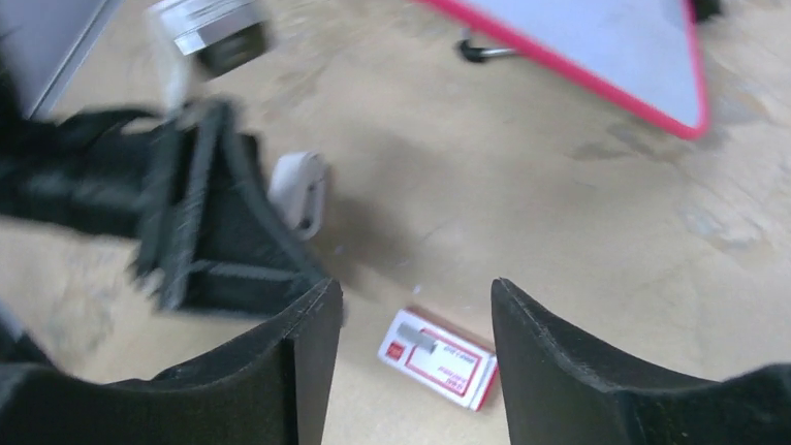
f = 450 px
[INFO] measured fingertip distance to the box at (x=439, y=359) (inches): 5.8
[INFO] the white stapler at (x=299, y=190) lateral side relative to the gripper: left
[INFO] forward end effector travel left to the white stapler at (x=299, y=190) (inches): 6.2
